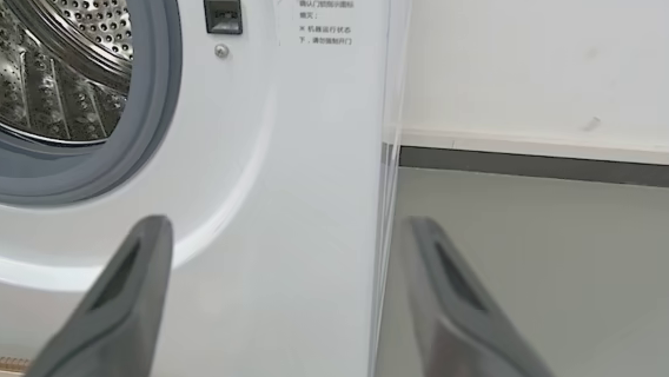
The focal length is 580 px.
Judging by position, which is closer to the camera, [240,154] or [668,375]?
[240,154]

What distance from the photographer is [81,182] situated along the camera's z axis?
1.455ft

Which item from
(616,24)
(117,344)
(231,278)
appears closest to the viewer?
(117,344)

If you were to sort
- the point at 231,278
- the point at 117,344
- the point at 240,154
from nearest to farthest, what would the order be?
the point at 117,344 < the point at 240,154 < the point at 231,278

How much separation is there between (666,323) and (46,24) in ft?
3.106

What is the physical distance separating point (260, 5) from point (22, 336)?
43.5 cm

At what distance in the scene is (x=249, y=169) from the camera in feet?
1.326

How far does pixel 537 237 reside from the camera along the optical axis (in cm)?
93.0

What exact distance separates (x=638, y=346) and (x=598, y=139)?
370 millimetres

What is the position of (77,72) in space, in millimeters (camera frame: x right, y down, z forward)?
(-382, -173, 827)

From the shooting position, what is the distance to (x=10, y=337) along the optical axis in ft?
1.846

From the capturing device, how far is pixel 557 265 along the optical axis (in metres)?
0.876

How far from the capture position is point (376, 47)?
32.8 cm

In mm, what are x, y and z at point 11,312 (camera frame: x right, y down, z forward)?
(-318, 122, 536)

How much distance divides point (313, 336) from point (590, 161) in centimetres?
71.6

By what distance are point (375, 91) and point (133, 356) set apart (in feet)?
0.918

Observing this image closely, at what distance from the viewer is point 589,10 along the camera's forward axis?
0.880 meters

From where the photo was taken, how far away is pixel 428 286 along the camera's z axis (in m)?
0.098

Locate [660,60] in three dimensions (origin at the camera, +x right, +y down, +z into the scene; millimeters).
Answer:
(480, -190, 903)

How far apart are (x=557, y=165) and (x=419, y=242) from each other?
39.32 inches

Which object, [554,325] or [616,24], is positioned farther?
[616,24]

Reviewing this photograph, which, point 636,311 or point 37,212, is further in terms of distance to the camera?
point 636,311

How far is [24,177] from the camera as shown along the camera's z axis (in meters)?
0.461
